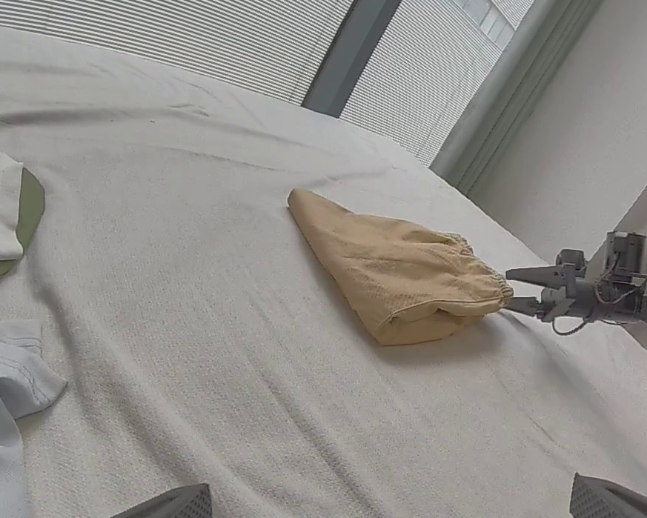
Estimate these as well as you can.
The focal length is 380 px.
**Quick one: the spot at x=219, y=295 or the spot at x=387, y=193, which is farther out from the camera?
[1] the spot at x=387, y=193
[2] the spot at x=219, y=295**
1

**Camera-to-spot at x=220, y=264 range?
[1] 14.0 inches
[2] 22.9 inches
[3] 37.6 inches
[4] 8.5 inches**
1

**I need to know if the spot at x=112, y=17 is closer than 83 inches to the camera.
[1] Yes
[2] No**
1

